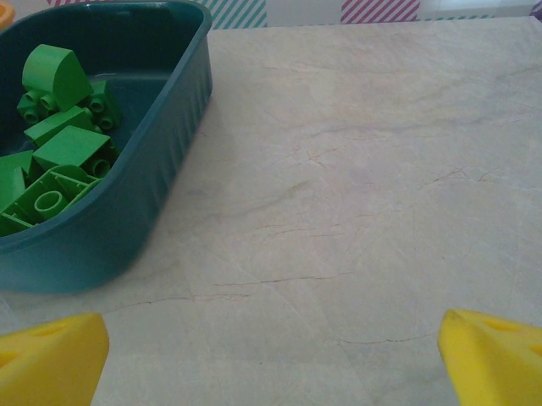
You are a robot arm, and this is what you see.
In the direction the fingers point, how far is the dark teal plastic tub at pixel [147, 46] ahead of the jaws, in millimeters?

around 255 mm

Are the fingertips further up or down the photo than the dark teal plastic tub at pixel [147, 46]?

down

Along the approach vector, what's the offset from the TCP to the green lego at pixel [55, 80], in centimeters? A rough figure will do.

around 17 cm

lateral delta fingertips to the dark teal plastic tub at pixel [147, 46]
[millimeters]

108 mm to the left

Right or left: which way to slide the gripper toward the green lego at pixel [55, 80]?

left

